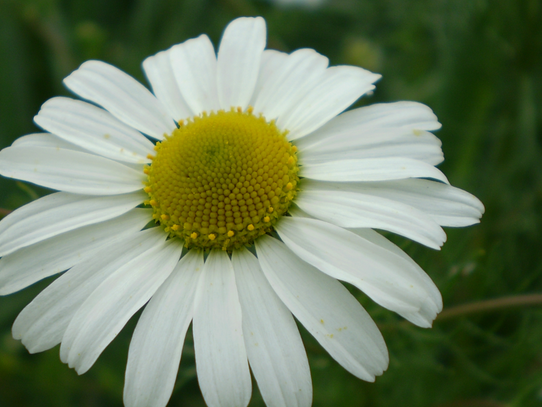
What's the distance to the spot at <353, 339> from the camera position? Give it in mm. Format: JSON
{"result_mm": 58}
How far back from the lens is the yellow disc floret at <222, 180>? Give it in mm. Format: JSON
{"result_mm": 66}
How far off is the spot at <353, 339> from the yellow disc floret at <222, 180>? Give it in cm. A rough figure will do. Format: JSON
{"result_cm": 2}
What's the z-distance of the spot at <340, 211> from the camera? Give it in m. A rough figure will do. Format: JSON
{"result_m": 0.06}
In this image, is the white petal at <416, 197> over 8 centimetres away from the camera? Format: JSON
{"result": false}
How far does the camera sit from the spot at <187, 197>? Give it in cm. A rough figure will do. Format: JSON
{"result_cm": 7}
